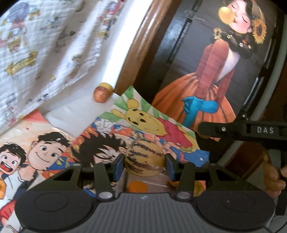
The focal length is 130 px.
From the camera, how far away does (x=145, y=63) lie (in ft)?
2.28

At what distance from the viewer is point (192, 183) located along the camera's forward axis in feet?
0.22

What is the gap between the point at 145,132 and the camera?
0.42 meters

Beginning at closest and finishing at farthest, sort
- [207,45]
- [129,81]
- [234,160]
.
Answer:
[129,81] → [207,45] → [234,160]

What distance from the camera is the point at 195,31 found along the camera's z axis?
0.58 m

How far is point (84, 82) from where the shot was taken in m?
0.44

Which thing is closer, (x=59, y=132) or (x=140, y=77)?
(x=59, y=132)

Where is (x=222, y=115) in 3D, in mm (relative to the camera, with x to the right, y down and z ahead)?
(545, -61, 812)

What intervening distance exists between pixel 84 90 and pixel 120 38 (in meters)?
0.27

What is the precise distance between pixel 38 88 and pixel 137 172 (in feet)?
0.92

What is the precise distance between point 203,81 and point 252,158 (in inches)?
23.19

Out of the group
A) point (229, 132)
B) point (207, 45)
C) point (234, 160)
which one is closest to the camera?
point (229, 132)

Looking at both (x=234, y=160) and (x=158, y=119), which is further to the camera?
(x=234, y=160)

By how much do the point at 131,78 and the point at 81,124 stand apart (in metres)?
0.31

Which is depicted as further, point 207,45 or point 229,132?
point 207,45

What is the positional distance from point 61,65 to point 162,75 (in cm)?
58.3

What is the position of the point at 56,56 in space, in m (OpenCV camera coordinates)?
(-0.205, -0.156, 0.230)

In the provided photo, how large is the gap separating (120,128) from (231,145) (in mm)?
955

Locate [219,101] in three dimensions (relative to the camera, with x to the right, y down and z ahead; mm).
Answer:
(491, -149, 769)

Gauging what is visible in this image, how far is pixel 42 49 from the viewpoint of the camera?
16.6 centimetres

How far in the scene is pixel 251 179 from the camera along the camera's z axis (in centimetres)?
54.6

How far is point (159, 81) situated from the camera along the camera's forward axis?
752 millimetres

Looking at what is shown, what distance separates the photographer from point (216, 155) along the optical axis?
3.211ft
